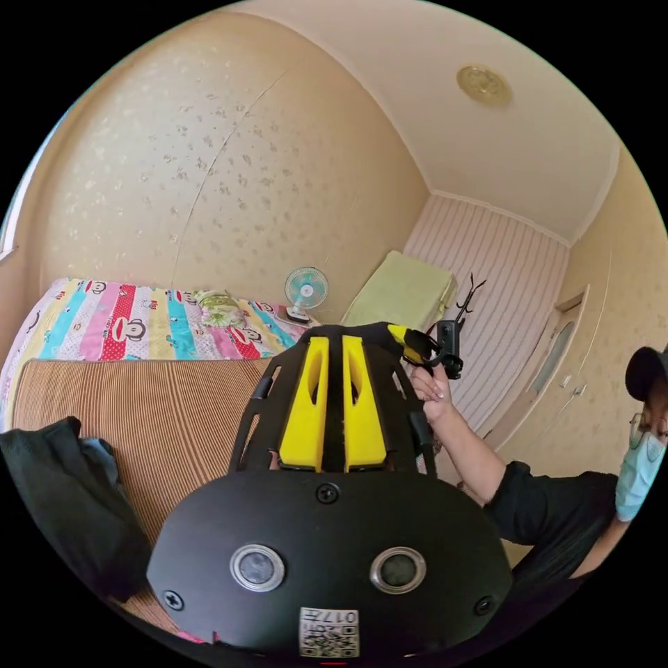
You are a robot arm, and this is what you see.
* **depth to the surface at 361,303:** 87.9 in
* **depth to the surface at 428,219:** 84.8 in
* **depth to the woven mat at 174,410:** 17.0 in
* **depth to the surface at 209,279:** 44.3 in
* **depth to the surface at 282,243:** 53.0 in
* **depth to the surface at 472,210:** 72.3 in
